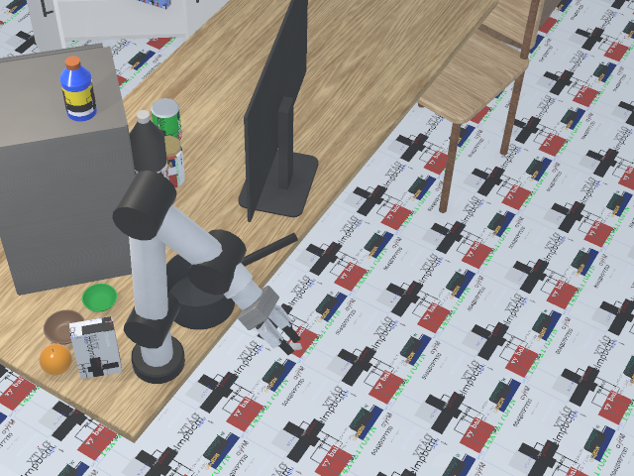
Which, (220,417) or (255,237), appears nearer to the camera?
(255,237)

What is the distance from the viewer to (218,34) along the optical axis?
3310mm

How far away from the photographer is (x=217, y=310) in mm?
2589

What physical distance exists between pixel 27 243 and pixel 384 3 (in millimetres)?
1423

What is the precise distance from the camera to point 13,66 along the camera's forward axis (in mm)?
2472

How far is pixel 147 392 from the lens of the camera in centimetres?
251.2

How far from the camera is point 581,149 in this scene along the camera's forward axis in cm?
418.3

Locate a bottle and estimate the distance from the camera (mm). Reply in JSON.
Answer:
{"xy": [77, 90], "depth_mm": 2302}

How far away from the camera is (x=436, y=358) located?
356.5cm

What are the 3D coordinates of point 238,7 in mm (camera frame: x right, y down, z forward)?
(-237, -694, 3392)

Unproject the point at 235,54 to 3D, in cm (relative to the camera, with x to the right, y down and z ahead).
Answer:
(-23.6, -53.1, 325.5)

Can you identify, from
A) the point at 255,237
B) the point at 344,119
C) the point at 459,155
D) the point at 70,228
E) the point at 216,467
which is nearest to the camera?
the point at 70,228

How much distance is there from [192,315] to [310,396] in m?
0.97

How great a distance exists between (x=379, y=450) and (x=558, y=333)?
73.4 cm

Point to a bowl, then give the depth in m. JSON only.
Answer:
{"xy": [60, 325], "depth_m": 2.618}

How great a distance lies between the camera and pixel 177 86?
3160 millimetres

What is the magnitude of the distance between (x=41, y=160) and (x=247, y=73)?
0.96m

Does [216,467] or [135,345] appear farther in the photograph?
[216,467]

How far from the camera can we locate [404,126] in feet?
13.91
